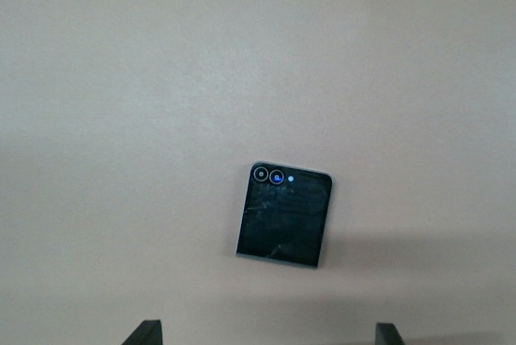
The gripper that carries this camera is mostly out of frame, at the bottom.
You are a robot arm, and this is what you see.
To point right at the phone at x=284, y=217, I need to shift 0.3 cm right and 2.8 cm up.
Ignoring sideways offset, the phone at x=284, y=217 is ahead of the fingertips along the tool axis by 14.9 cm.
